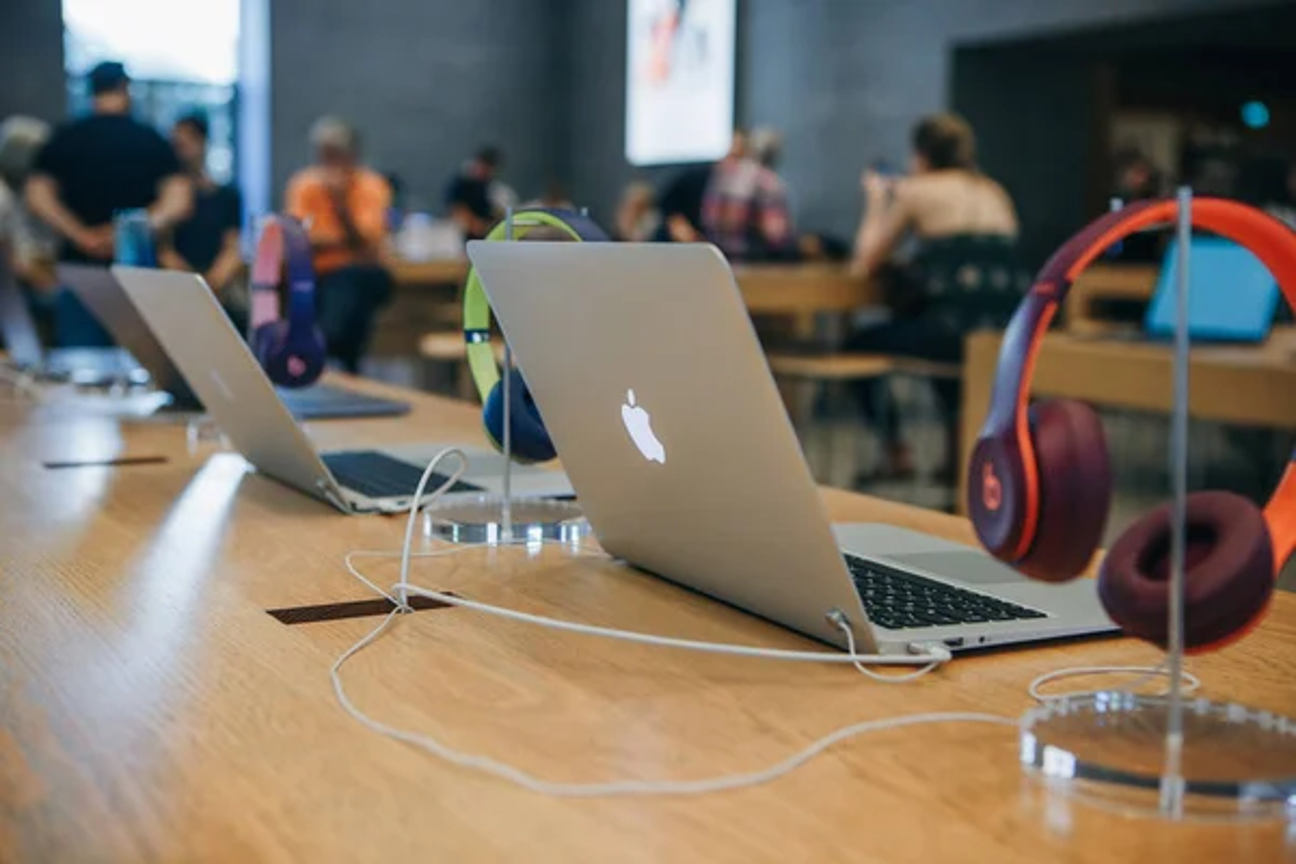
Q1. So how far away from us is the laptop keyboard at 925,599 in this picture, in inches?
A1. 56.1 in or so.

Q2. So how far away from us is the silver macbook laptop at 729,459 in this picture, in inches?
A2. 52.5 in or so.

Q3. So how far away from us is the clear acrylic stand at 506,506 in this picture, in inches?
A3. 65.7 in or so.

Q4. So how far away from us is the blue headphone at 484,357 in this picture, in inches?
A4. 70.6 in or so.

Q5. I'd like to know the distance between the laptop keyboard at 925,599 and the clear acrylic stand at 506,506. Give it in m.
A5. Around 0.350 m.

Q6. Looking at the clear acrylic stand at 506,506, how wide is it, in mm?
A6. Close to 104 mm.

